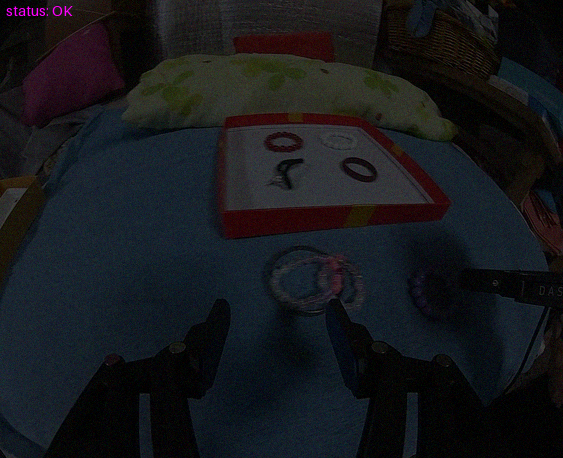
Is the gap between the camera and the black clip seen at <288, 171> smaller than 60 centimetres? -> Yes
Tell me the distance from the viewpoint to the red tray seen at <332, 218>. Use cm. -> 20.4 centimetres
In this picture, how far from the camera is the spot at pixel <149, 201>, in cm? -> 24.0 centimetres
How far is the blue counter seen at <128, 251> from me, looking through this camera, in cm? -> 18.8 centimetres
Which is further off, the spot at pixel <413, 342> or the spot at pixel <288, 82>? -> The spot at pixel <288, 82>
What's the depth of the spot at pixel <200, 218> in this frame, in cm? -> 22.1 centimetres
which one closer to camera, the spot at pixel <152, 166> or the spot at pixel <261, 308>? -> The spot at pixel <261, 308>
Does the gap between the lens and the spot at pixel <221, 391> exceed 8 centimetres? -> Yes
